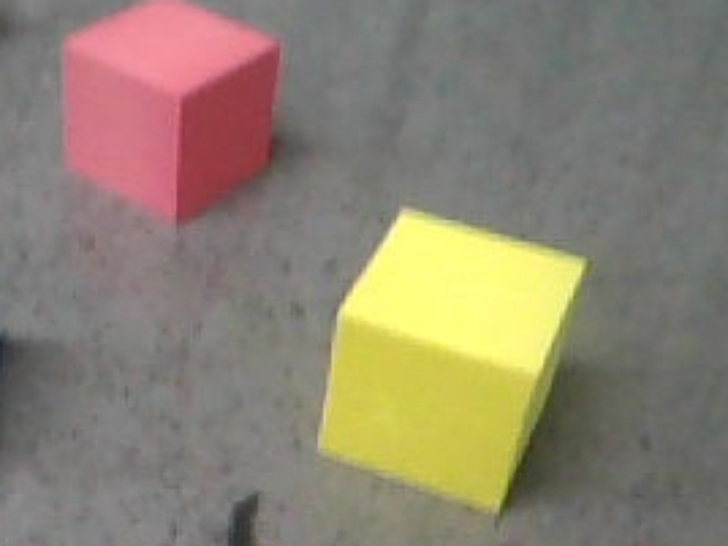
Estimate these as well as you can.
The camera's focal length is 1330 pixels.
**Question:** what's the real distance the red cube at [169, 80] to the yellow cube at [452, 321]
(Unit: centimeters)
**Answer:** Roughly 16.2cm

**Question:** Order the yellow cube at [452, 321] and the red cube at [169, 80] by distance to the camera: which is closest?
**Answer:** The yellow cube

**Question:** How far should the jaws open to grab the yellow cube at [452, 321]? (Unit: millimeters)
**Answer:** Roughly 62mm

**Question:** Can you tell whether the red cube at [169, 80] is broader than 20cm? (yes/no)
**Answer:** No

